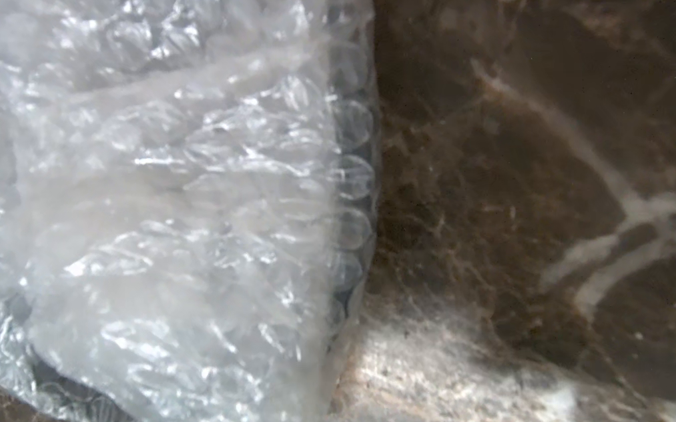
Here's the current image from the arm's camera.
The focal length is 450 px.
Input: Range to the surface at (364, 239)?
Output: 93 mm
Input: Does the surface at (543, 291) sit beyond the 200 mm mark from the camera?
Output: No
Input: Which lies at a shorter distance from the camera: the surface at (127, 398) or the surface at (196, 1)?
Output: The surface at (196, 1)
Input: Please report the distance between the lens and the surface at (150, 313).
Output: 103 mm
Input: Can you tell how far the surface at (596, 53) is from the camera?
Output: 88 mm
